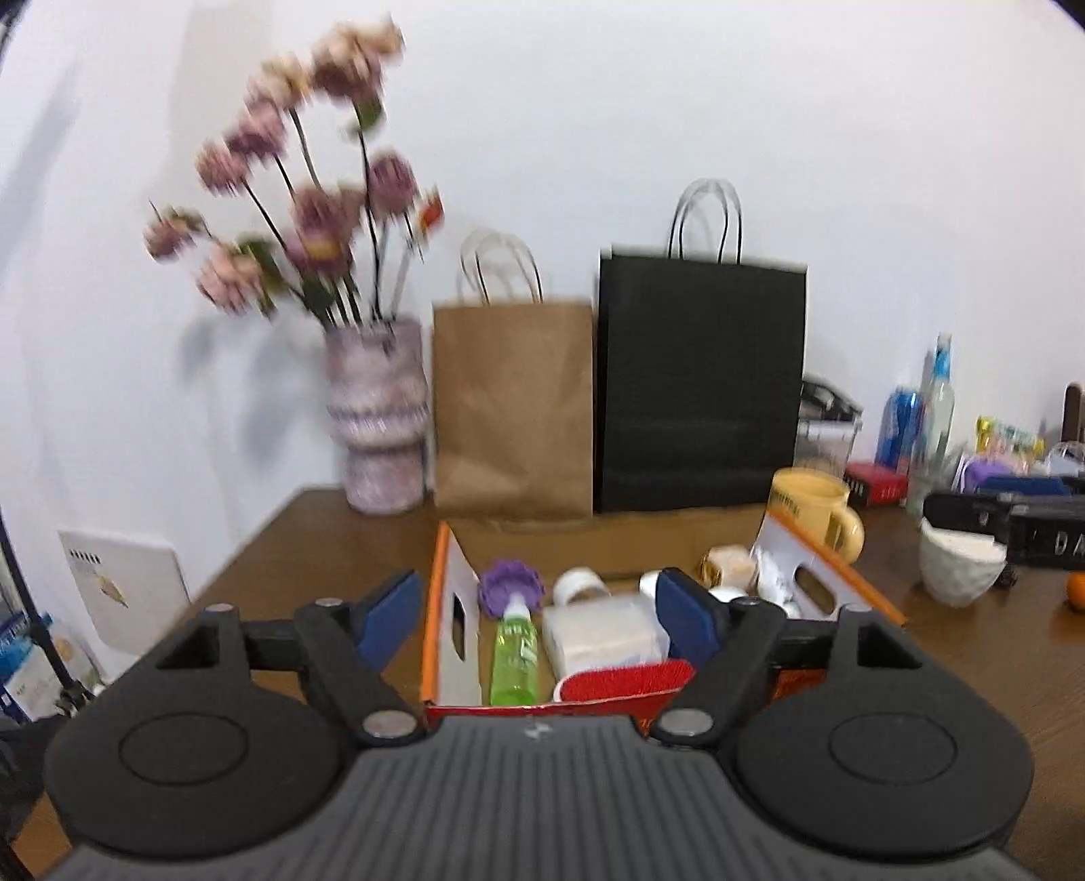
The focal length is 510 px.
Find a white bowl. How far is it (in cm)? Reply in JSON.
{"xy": [958, 564], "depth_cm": 36.9}
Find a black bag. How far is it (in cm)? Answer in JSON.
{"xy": [698, 371], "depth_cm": 57.6}
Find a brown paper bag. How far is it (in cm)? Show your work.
Pixel: (510, 365)
Opposite edges: (432, 375), (592, 375)
Apparent span = 592 - 432 = 160 px
Real span ≈ 20.7 cm
Depth = focal length * real span / apparent span = 510 * 20.7 / 160 = 66.0 cm
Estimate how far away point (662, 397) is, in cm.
58.7
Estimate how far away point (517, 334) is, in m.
0.615
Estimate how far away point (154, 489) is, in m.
0.744
